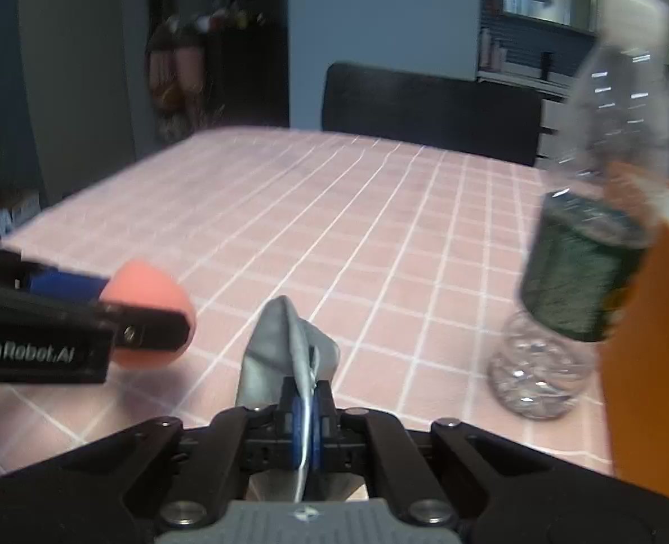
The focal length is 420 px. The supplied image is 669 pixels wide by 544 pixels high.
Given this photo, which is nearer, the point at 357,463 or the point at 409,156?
the point at 357,463

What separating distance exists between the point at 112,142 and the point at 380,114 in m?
2.25

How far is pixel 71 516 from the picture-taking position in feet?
0.16

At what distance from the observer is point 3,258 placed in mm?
138

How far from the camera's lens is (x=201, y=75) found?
8.774 feet

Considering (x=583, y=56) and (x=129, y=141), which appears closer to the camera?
(x=583, y=56)

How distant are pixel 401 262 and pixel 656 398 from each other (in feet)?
0.75

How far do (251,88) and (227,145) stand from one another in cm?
280.4

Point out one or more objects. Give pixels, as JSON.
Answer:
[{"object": "crumpled silver-grey soft pouch", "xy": [288, 355]}]

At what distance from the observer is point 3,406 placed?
0.19 meters

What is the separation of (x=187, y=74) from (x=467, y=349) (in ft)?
9.74

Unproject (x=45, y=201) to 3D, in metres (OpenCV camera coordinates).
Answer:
(-1.591, -0.412, 1.922)

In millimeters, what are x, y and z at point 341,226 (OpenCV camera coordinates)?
(7, -43, 403)

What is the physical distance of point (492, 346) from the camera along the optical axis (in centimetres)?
26.2

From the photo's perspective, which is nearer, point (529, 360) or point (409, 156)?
point (529, 360)

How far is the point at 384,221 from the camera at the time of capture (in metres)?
0.41

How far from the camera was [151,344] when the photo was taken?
0.15 metres

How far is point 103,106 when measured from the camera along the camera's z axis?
7.170ft
